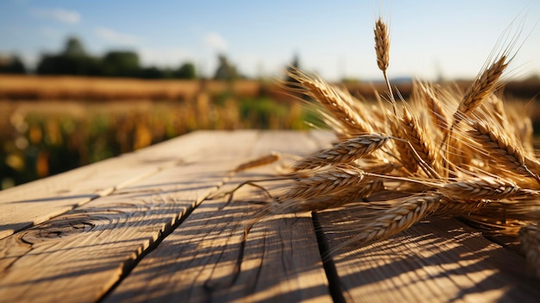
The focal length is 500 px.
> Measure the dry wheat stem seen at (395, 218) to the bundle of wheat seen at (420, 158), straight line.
84 millimeters
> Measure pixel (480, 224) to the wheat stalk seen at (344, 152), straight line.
148 millimeters
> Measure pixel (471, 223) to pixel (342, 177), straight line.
139 millimeters
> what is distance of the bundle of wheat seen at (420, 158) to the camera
426 millimeters
